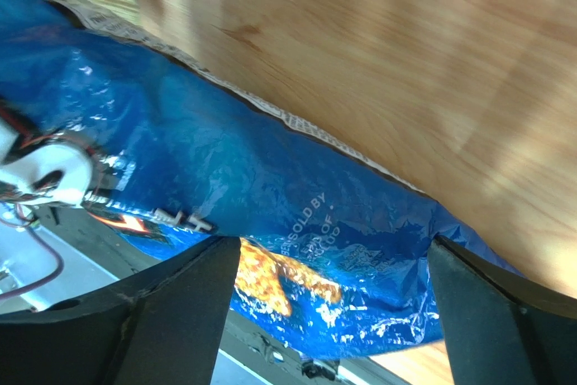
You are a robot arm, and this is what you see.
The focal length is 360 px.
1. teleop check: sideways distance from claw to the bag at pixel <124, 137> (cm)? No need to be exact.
5 centimeters to the left
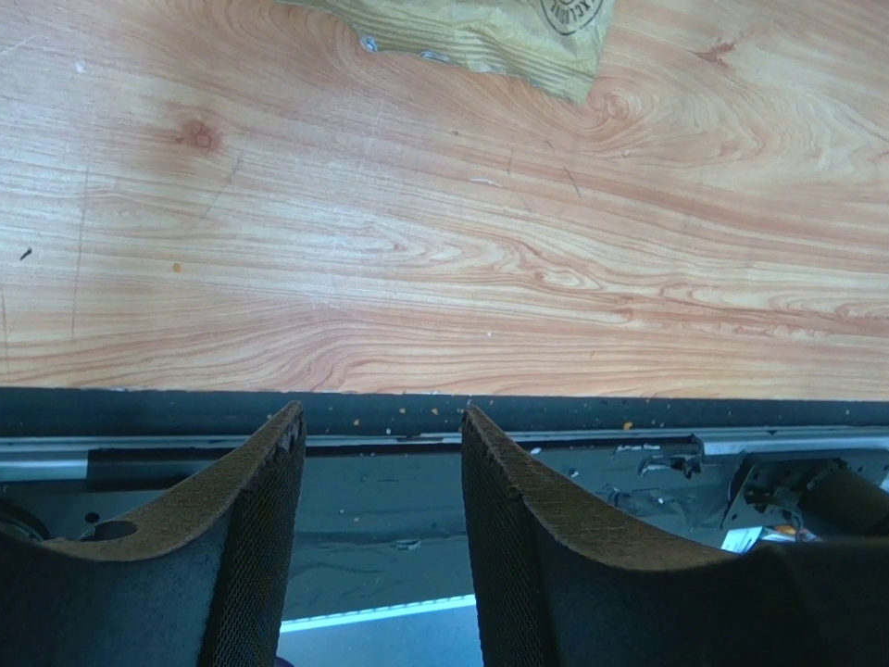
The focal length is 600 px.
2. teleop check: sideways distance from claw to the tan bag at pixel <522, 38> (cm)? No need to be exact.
5 centimeters to the right
